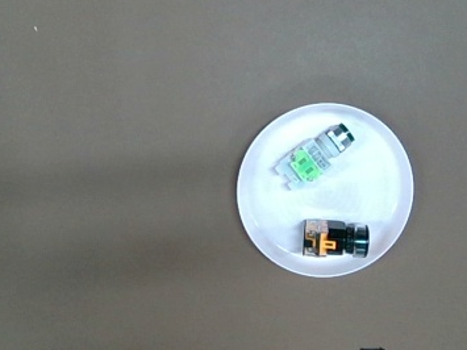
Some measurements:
Give your best guess for how wide the plate at (366, 188) is. -> 18.4 centimeters.
Estimate the camera's range to the plate at (366, 188). -> 54.2 centimeters.
